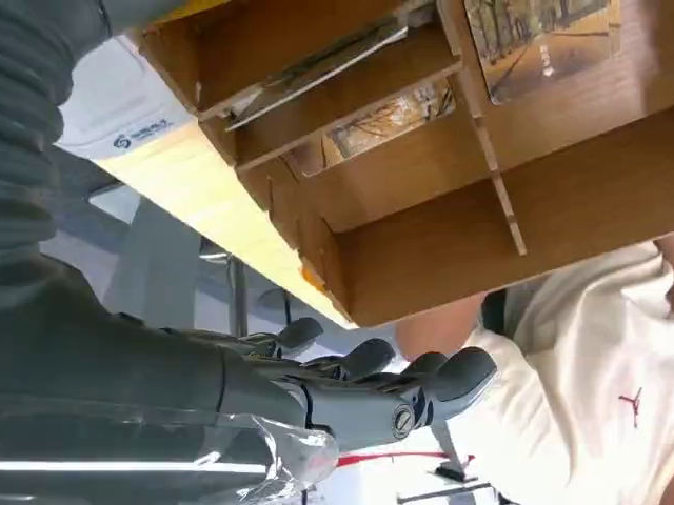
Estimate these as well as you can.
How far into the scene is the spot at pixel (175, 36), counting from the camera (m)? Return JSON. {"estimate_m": 0.185}
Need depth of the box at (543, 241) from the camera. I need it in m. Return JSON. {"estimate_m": 0.221}
